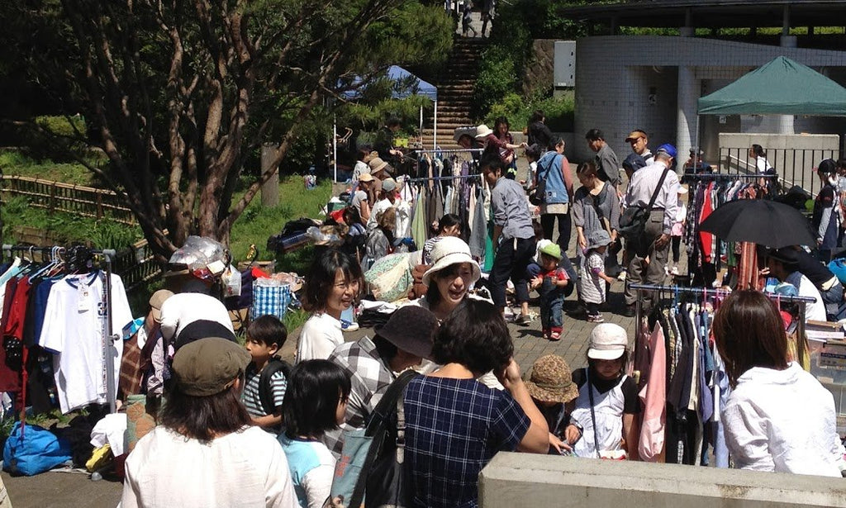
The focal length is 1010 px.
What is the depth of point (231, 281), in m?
9.945
